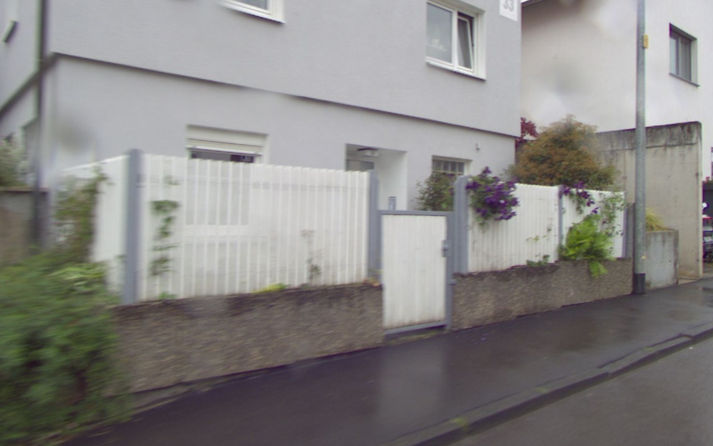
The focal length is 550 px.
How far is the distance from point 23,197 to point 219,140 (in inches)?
86.5

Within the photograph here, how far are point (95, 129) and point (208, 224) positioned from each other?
2422 mm

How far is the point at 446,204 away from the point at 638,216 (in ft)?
14.2

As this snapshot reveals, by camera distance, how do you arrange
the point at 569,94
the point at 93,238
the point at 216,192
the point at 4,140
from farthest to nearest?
the point at 569,94
the point at 4,140
the point at 93,238
the point at 216,192

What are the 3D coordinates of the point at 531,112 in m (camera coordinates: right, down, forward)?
(5.06, -3.09, 16.09)

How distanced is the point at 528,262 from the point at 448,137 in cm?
306

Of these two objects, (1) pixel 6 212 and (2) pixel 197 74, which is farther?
(2) pixel 197 74

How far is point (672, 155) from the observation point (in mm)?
10922

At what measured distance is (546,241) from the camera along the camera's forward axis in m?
7.21

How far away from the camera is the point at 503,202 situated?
20.4 ft

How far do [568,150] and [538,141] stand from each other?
571 millimetres

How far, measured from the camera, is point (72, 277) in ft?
13.0

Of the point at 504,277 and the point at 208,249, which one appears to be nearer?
the point at 208,249

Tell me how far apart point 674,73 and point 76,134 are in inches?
584

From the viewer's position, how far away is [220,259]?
4.22 meters

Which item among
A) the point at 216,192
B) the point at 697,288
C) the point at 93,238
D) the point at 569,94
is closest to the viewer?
the point at 216,192

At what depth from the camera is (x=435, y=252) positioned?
5926 mm

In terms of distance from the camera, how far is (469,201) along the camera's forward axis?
6134 millimetres

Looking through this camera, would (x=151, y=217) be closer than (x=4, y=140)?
Yes

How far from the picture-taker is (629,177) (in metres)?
11.6

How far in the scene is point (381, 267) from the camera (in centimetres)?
534

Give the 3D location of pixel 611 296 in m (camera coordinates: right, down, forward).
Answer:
(3.64, 1.00, 8.13)

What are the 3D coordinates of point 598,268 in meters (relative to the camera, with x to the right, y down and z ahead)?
(3.29, 0.59, 7.69)
